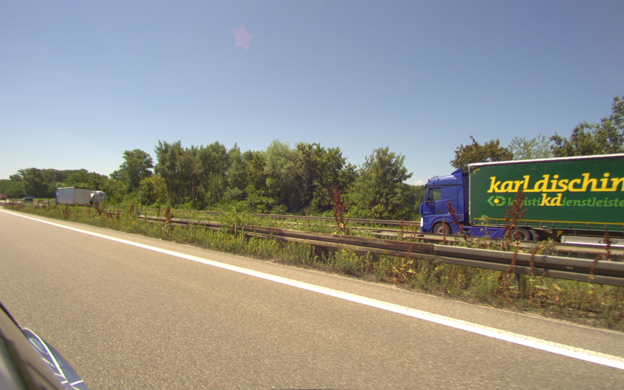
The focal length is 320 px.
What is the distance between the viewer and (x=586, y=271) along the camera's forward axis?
14.0 ft

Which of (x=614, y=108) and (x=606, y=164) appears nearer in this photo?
(x=606, y=164)

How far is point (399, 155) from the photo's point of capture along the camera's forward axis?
109 ft

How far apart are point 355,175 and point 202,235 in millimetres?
27430

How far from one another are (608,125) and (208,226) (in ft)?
84.7

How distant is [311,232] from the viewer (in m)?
9.11

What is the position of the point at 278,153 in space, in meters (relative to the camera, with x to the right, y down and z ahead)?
(-3.83, -5.22, 42.67)

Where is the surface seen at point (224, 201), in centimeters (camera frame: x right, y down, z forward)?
(-1365, 113, 5363)

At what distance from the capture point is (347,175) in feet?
121

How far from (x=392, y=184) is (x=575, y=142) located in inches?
560

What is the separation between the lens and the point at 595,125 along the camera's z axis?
2248 centimetres

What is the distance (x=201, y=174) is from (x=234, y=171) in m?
5.78

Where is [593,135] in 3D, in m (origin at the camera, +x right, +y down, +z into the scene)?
(20.32, -4.01, 22.98)

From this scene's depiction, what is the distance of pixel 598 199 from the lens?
13785 mm

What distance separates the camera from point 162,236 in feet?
41.6

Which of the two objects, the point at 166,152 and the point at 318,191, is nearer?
the point at 318,191

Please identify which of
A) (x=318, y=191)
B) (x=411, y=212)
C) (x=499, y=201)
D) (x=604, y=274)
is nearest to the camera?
(x=604, y=274)

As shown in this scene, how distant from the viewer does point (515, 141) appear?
29002 mm

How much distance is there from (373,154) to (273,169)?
1540cm

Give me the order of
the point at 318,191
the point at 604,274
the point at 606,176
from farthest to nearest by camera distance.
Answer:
the point at 318,191 > the point at 606,176 > the point at 604,274

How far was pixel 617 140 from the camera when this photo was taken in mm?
21396

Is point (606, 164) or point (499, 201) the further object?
point (499, 201)

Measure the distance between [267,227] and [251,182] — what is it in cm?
4876
